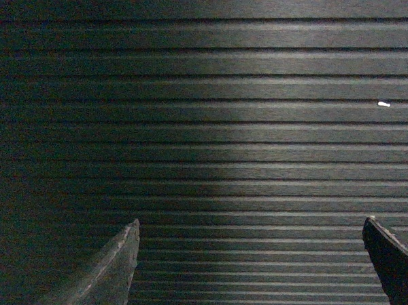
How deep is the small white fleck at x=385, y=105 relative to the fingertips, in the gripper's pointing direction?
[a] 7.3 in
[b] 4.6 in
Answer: a
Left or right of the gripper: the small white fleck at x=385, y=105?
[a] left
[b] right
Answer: b
